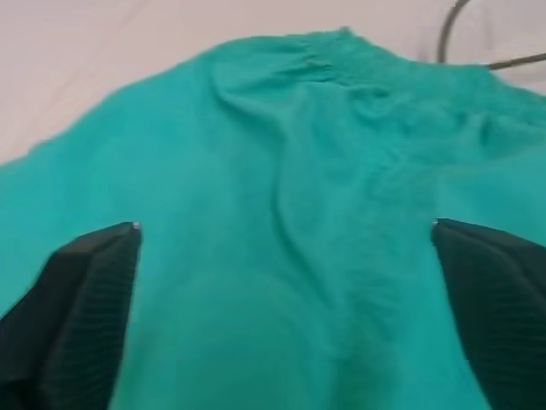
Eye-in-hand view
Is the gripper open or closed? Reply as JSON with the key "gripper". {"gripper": "open"}
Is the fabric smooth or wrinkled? Wrinkled
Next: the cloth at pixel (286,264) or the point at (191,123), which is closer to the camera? The cloth at pixel (286,264)
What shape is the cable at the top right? Thin and curved
